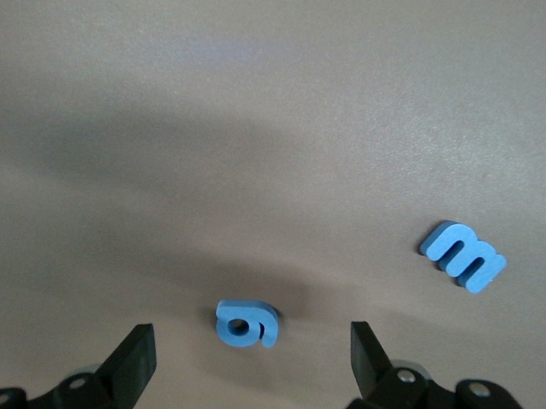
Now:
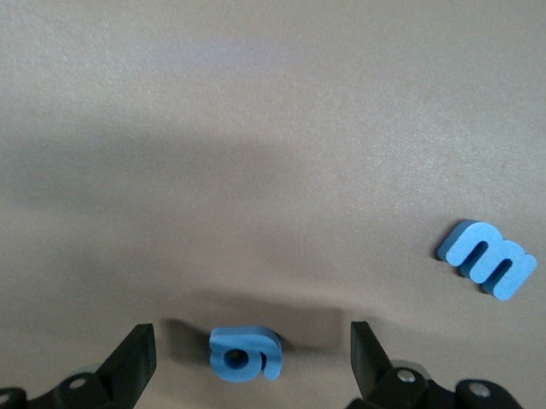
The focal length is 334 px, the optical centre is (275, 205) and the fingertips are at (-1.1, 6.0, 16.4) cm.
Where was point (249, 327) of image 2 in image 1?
[251, 302]
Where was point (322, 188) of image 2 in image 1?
[322, 185]
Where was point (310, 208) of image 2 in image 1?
[311, 202]
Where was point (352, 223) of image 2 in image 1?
[347, 217]
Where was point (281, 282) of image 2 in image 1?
[281, 263]
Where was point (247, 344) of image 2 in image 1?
[248, 316]
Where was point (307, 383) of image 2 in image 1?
[299, 352]
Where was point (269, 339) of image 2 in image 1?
[268, 313]
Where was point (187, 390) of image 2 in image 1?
[193, 349]
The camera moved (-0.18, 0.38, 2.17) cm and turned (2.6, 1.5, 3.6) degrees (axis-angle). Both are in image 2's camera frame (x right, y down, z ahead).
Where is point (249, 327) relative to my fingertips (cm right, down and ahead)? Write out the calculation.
In image 1: (251, 302)
Lens distortion: small
With the camera's turn undone = (251, 302) rotated by (-2.6, -1.5, -3.6) degrees = (249, 320)
Parallax in y = 320 - 327 = -7 px, too small to triangulate
Depth: about 15.4 cm
Right of the camera = (x - centre x) * depth / focal length = (249 - 275) * 15.4 / 334 = -1.2 cm
Down from the camera = (y - centre y) * depth / focal length = (327 - 205) * 15.4 / 334 = 5.6 cm
From the fingertips = (right, down, depth) - fingertips = (-1.2, 5.6, 15.4) - (-1.1, 6.0, 16.4) = (-0.1, -0.4, -1.0) cm
Between the fingers? yes
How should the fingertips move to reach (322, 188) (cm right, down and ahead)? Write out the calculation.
In image 1: (322, 185)
Lens distortion: small
With the camera's turn undone = (322, 185) rotated by (-2.6, -1.5, -3.6) degrees = (312, 198)
Parallax in x = 312 - 322 = -10 px
Pixels from centre = 312 - 275 = 37 px
Depth = (focal length * move right - pixels from centre * move ahead) / parallax = (334 * (-0.18) - 37 * 2.17) / (-10) = (-60.12 - 80.29) / (-10) = -140.41 / (-10) = 14.0 cm
Right of the camera = (x - centre x) * depth / focal length = (322 - 275) * 14.0 / 334 = 2.0 cm
Down from the camera = (y - centre y) * depth / focal length = (188 - 205) * 14.0 / 334 = -0.7 cm
From the fingertips = (right, down, depth) - fingertips = (2.0, -0.7, 14.0) - (-1.1, 6.0, 16.4) = (3.1, -6.7, -2.4) cm
Between the fingers? no
